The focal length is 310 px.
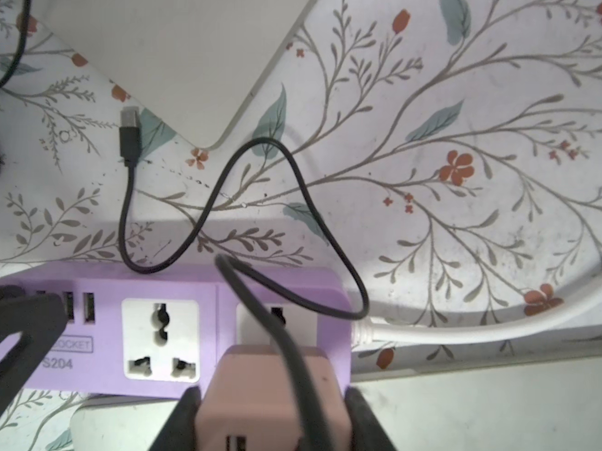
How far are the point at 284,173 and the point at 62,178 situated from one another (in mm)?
116

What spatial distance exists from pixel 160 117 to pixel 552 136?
183 millimetres

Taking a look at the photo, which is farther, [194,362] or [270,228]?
[270,228]

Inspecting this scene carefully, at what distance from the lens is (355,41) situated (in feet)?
0.491

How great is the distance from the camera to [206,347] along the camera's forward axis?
0.421ft

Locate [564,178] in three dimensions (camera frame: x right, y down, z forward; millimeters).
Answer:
(123, -20, 158)

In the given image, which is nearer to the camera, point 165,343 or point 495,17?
point 165,343

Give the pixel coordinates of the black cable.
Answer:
(289, 345)

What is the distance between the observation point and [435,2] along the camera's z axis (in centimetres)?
15.0

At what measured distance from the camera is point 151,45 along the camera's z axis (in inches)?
5.43

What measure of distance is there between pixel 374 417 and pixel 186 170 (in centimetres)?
12.7

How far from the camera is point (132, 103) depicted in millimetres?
148

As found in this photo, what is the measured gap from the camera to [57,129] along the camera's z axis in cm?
14.8

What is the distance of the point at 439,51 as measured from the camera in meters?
0.152

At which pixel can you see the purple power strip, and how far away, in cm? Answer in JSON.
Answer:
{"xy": [165, 284], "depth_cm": 12.6}

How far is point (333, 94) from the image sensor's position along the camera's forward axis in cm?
15.1

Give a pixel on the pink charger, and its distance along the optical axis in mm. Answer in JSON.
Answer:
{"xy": [246, 416], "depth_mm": 77}

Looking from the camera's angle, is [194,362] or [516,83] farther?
[516,83]

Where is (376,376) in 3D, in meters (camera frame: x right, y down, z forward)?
(0.036, 0.069, 0.153)

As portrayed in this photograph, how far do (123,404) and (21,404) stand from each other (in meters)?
0.069
